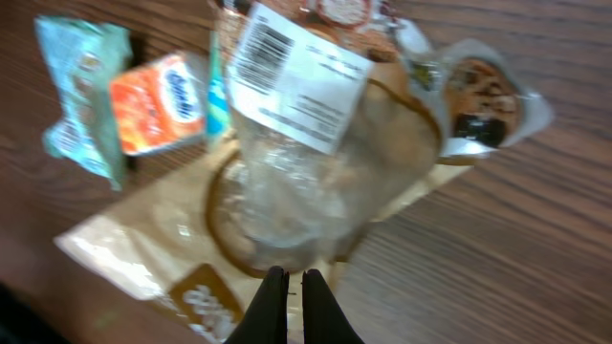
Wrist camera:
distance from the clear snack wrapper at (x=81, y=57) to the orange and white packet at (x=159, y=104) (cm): 7.2
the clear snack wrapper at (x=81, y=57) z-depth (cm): 21.1
